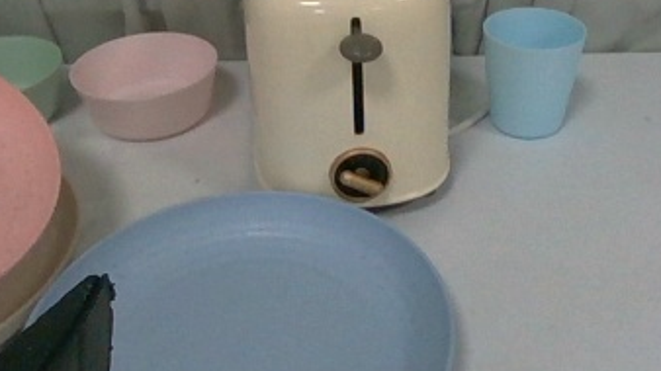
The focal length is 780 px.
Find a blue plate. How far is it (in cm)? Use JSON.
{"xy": [284, 329], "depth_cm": 43.1}
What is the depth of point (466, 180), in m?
0.556
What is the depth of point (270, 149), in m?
0.501
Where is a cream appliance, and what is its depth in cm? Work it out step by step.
Pixel: (349, 41)
Edges: (247, 51), (448, 51)
Span in pixels = 448 − 247 = 201 px
True span ≈ 12.4 cm
Distance = focal length × true span / span in pixels = 780 × 12.4 / 201 = 48.1 cm
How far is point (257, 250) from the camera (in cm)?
48.7
